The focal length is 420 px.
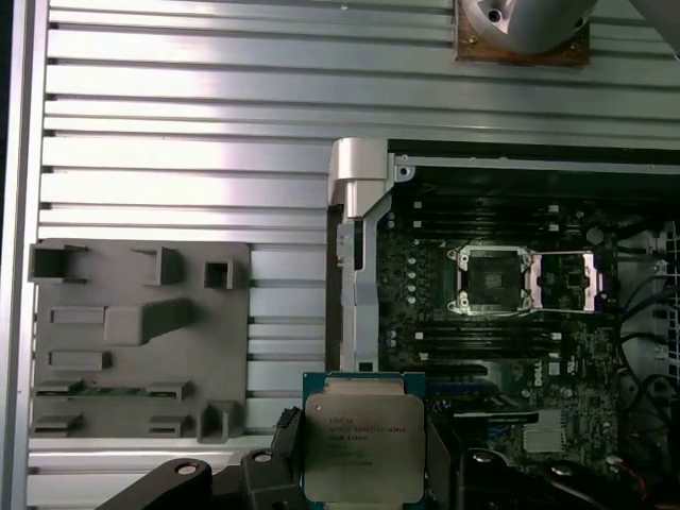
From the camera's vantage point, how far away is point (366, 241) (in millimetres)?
311

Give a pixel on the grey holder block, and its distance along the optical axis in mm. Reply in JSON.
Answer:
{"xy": [124, 324], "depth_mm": 306}

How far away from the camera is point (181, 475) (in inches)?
3.98

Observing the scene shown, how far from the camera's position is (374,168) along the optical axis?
11.71 inches

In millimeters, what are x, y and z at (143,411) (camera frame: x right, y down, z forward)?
(-204, 158, 437)

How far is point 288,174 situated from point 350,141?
0.179m

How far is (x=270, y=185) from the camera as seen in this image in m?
0.462

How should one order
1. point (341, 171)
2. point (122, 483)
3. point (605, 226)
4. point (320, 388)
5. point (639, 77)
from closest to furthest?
1. point (320, 388)
2. point (341, 171)
3. point (122, 483)
4. point (605, 226)
5. point (639, 77)

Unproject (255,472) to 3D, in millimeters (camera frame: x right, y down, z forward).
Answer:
(-20, 52, 102)

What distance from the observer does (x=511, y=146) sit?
11.96 inches

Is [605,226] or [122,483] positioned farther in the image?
[605,226]

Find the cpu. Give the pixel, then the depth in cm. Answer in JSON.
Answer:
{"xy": [363, 430], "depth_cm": 15.0}

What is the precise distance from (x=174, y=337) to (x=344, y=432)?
1.121 feet

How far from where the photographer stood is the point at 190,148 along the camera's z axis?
1.504 ft

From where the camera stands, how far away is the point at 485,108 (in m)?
0.482

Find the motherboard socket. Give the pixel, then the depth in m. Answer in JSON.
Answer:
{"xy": [488, 281], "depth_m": 0.452}

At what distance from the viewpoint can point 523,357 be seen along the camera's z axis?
0.448 m

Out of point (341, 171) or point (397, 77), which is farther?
point (397, 77)

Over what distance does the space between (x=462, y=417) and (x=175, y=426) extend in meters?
0.278

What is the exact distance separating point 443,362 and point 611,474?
224 mm
